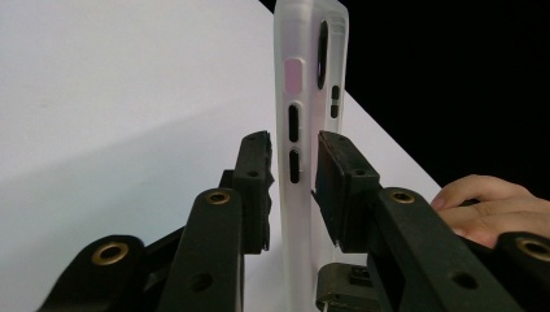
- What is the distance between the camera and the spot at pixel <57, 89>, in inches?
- 9 inches
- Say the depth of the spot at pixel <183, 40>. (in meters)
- 0.35 meters
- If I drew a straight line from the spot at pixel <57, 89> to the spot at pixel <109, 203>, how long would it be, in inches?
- 4 inches
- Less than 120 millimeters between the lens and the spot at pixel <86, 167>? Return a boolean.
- False
